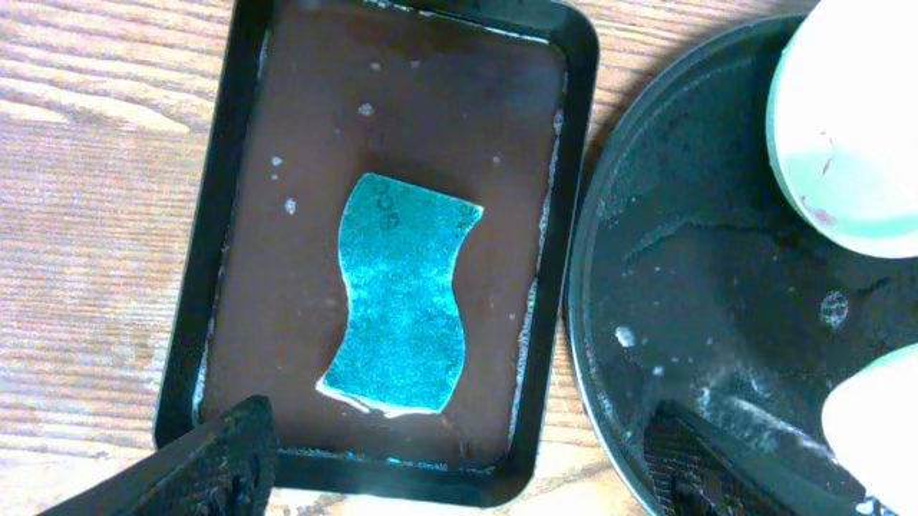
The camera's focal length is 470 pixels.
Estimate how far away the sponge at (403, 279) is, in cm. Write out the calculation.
Physical size ≈ 12.9 cm
Edge pixels: (385, 412), (417, 187)
Size in the image = sqrt((417 - 385)^2 + (412 - 187)^2) = 227 px
Distance = focal length * physical size / size in the image = 470 * 12.9 / 227 = 26.7 cm
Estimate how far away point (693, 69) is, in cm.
28.1
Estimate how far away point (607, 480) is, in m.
0.289
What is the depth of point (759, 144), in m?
0.300
